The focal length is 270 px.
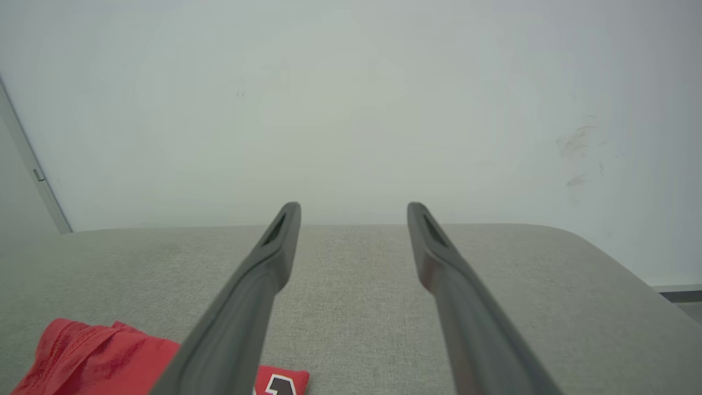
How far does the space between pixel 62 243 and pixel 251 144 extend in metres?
0.430

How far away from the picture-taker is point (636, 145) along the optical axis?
0.546 metres

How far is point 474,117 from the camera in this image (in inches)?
22.31

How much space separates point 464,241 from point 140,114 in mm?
782

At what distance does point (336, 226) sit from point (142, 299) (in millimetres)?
311

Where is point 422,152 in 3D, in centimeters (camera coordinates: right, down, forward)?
(16.3, -9.3, 60.5)

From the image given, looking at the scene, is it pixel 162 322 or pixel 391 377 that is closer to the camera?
pixel 391 377

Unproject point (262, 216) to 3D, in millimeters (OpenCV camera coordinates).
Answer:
(-229, 62, 715)

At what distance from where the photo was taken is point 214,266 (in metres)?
0.396

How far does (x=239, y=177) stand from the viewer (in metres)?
0.680

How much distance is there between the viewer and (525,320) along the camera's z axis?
0.277 meters

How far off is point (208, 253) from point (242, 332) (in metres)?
0.426

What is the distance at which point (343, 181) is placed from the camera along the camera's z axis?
2.139 ft

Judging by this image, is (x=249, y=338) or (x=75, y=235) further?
(x=75, y=235)

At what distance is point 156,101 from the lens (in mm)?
635

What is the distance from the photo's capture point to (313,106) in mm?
596

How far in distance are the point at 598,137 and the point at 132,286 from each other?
88.1 cm

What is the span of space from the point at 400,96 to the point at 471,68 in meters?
0.149

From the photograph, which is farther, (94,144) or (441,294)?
(94,144)

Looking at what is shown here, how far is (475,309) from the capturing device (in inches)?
2.65

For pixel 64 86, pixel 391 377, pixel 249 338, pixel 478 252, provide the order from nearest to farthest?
1. pixel 249 338
2. pixel 391 377
3. pixel 478 252
4. pixel 64 86

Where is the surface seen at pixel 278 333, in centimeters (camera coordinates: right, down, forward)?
(-7.3, 14.4, 27.6)

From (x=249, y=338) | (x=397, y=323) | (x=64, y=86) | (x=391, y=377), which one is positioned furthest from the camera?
(x=64, y=86)
